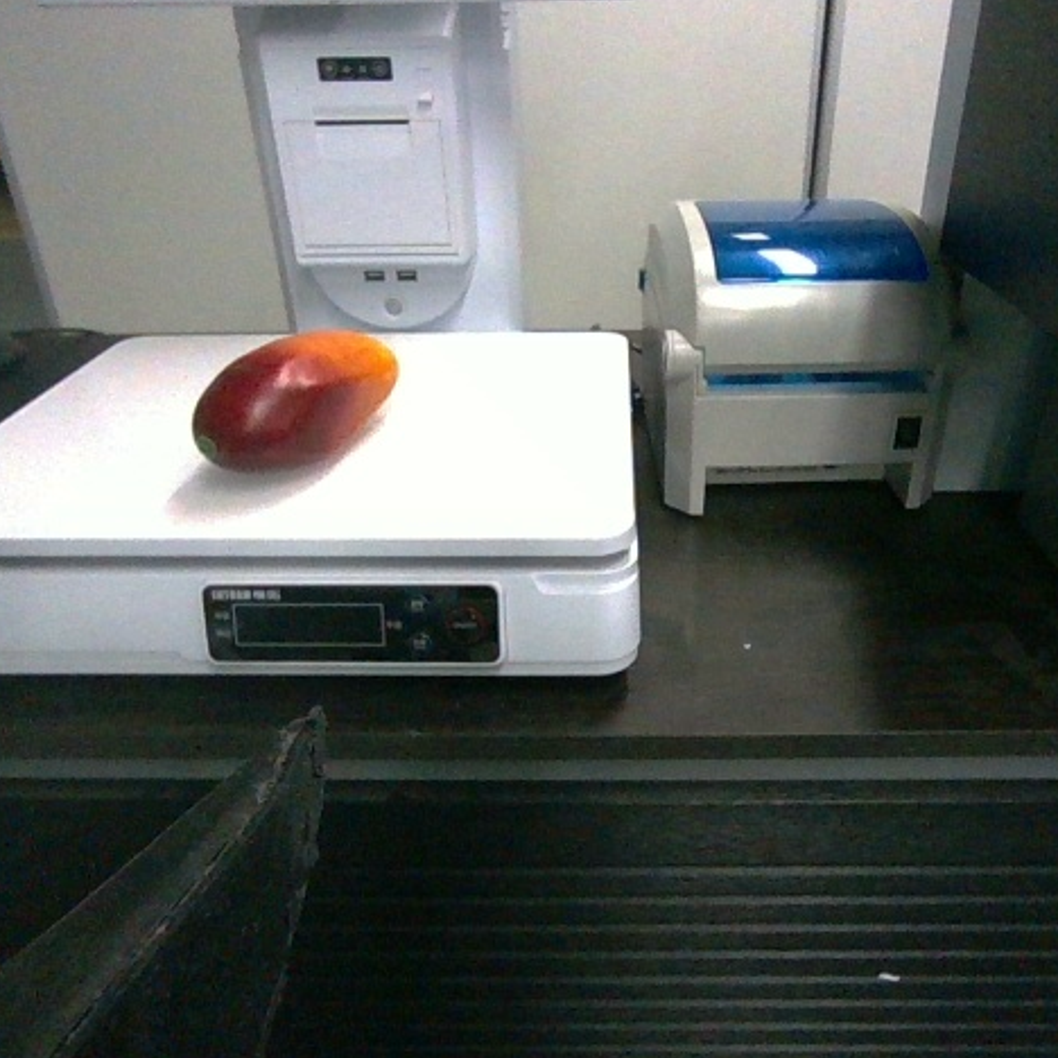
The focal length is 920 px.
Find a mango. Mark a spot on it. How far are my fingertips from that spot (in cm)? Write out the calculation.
Where the fingertips would meet: at (685, 745), depth ≈ 10.1 cm
Mango: at (295, 399), depth ≈ 41.8 cm
Ahead = object depth − fingertip depth = 41.8 − 10.1 = 31.7 cm
Right of the fingertips ≈ -15.0 cm
Down from the fingertips ≈ -8.7 cm
Total distance = √(ahead² + right² + down²) = √(31.7² + (-15.0)² + (-8.7)²) = 36.1 cm
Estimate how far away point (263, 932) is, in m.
0.09
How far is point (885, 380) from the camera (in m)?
0.55
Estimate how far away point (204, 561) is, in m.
0.40
